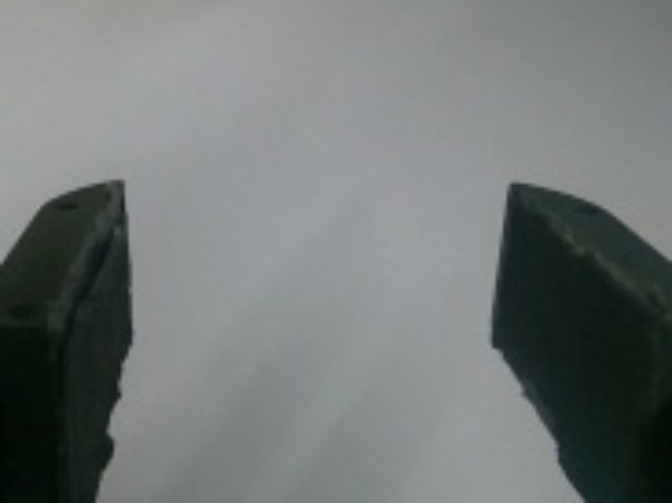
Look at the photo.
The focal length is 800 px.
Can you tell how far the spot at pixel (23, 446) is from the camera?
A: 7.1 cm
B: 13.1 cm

A: 7.1 cm

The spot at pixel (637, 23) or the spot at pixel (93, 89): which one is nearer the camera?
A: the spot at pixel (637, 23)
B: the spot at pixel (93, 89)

B: the spot at pixel (93, 89)

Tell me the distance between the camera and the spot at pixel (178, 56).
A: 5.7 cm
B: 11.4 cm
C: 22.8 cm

C: 22.8 cm

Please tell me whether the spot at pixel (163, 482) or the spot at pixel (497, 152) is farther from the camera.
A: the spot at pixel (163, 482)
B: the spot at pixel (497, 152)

B: the spot at pixel (497, 152)

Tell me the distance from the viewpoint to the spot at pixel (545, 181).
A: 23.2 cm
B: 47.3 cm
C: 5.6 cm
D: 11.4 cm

A: 23.2 cm

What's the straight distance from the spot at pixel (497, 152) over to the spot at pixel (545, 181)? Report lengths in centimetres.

1.5 cm.

